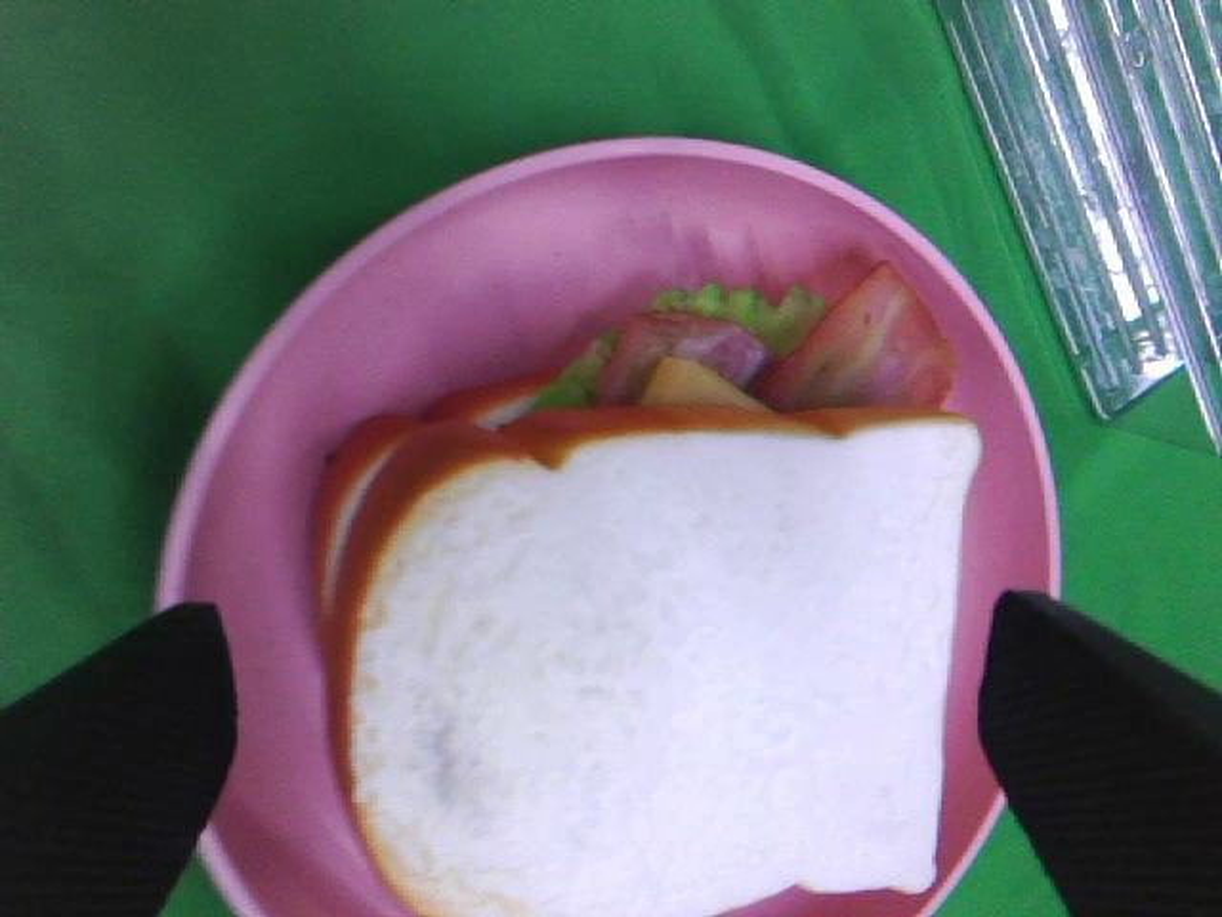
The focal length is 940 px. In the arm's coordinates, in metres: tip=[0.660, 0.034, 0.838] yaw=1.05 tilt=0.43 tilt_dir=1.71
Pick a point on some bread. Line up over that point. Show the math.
Bread: pixel (638, 644)
Where the gripper would land: (505, 564)
Error right in the picture ≈ 0.026 m
Error up in the picture ≈ -0.016 m
Picture right, in the arm's axes = (cos(yaw), sin(yaw)) = (cos(1.05), sin(1.05)) = (0.498, 0.867)
Picture up, in the arm's axes = (-sin(yaw), cos(yaw)) = (-0.867, 0.498)
Move = error right × picture right + error up × picture up = 0.026 × (0.498, 0.867) + (-0.016) × (-0.867, 0.498) = (0.027, 0.015) m
New position = tip + move = (0.660, 0.034) + (0.027, 0.015) = (0.687, 0.049) m
Length of the move = √(0.027² + 0.015²) = 0.031 m
Lined up already (within 0.02 m)? 0.031 ≥ 0.02, so no
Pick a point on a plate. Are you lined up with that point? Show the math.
Plate: pixel (499, 276)
Where the gripper would land: (505, 564)
Error right in the picture ≈ 0.010 m
Error up in the picture ≈ 0.053 m
Picture right, in the arm's axes = (cos(yaw), sin(yaw)) = (cos(1.05), sin(1.05)) = (0.498, 0.867)
Picture up, in the arm's axes = (-sin(yaw), cos(yaw)) = (-0.867, 0.498)
Move = error right × picture right + error up × picture up = 0.010 × (0.498, 0.867) + 0.053 × (-0.867, 0.498) = (-0.041, 0.035) m
New position = tip + move = (0.660, 0.034) + (-0.041, 0.035) = (0.619, 0.069) m
Length of the move = √((-0.041)² + 0.035²) = 0.054 m
Lined up (within 0.02 m)? 0.054 ≥ 0.02, so no
